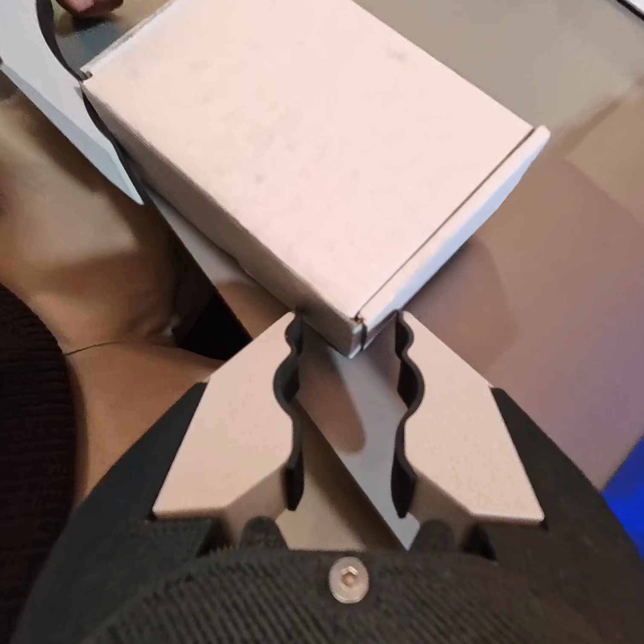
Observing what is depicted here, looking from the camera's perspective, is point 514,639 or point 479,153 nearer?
point 514,639

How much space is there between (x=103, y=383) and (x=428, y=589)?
0.789 ft

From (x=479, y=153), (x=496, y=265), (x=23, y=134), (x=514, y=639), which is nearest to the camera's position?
(x=514, y=639)

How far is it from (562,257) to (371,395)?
0.446 feet

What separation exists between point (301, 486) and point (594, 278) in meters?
0.197

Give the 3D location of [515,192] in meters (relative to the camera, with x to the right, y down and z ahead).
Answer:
(0.118, -0.076, 0.200)

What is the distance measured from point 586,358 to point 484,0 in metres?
0.277

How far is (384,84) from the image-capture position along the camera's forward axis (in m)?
0.142

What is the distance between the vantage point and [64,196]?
28.1 cm

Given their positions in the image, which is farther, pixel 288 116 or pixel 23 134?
pixel 23 134

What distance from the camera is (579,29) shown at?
25.3 centimetres

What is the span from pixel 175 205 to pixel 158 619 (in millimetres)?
179

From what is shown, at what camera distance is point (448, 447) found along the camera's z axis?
71mm

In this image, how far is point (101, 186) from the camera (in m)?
0.286

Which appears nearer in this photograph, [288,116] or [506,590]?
[506,590]

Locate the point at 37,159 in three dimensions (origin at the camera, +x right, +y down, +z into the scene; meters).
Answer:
(-0.212, -0.121, 0.291)

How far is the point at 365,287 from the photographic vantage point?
0.119 metres

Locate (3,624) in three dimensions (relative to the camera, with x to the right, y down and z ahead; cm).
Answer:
(-14.1, 13.7, 15.9)

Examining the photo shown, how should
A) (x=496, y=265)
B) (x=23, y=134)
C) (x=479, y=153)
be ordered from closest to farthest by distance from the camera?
(x=479, y=153), (x=496, y=265), (x=23, y=134)

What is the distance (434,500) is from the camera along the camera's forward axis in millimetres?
64

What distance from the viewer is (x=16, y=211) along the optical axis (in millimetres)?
275

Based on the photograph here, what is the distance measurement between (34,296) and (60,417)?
96 millimetres

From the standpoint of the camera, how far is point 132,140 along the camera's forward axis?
0.511 ft
